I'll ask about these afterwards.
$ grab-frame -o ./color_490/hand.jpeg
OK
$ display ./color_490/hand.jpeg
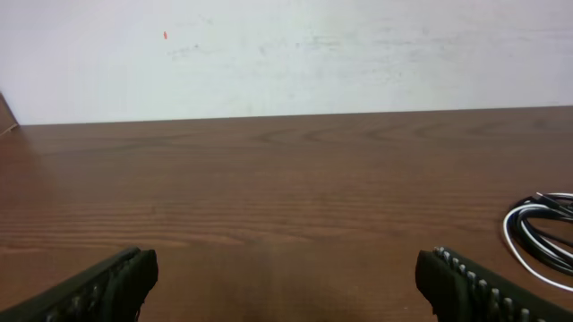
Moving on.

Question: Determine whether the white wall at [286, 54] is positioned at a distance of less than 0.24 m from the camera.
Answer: no

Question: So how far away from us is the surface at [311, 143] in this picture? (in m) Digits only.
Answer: 0.511

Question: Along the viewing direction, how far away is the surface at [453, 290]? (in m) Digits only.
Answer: 0.078

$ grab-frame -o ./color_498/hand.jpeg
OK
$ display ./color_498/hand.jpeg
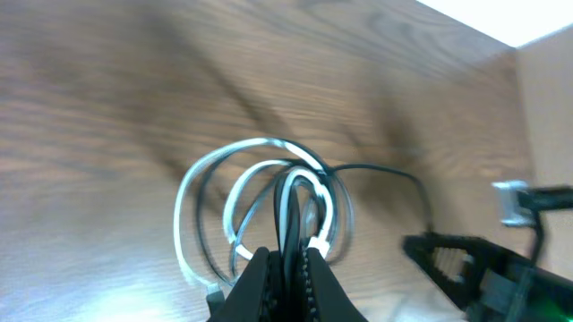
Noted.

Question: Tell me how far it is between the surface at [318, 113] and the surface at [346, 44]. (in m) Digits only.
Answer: 0.134

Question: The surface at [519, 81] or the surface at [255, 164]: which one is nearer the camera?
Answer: surface at [255, 164]

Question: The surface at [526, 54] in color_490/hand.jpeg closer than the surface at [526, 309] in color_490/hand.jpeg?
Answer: no

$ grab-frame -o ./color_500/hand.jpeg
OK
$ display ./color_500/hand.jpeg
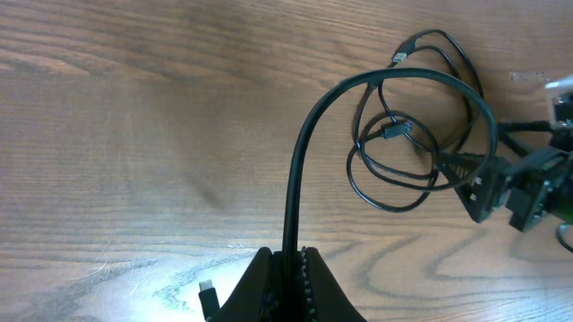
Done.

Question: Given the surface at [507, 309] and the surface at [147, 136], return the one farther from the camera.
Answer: surface at [507, 309]

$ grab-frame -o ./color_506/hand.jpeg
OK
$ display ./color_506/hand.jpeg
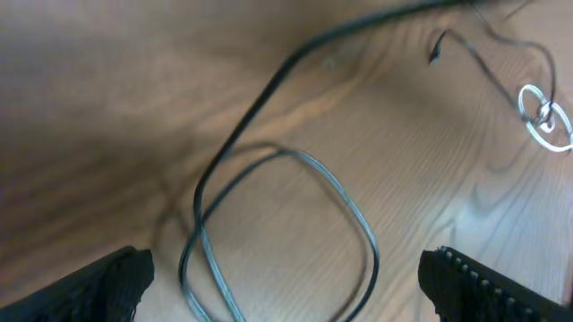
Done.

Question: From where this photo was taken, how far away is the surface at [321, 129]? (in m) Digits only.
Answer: 0.276

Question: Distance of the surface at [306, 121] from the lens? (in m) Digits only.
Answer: 0.271

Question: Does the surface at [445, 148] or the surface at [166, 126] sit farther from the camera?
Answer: surface at [445, 148]

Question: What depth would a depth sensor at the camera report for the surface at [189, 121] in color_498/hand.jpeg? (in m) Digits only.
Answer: 0.307

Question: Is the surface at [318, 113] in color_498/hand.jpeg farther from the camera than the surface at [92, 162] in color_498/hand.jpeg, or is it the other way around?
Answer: surface at [318, 113] in color_498/hand.jpeg

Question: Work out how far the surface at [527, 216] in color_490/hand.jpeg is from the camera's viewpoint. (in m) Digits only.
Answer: 0.334

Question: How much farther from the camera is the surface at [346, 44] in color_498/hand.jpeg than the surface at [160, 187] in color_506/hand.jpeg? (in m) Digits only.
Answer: 0.252

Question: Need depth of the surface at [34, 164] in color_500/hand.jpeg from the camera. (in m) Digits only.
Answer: 0.261

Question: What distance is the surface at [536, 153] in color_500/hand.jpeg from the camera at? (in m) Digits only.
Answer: 0.258

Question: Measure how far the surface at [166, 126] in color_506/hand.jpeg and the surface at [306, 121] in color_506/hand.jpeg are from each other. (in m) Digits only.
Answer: 0.123

